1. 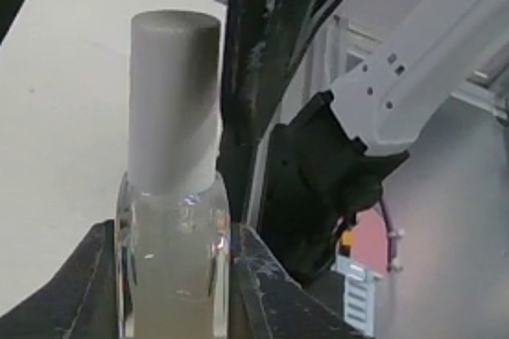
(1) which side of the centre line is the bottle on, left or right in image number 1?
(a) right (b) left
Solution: b
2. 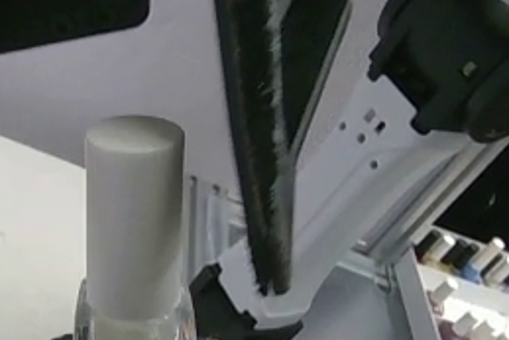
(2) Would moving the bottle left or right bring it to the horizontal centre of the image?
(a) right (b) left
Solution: a
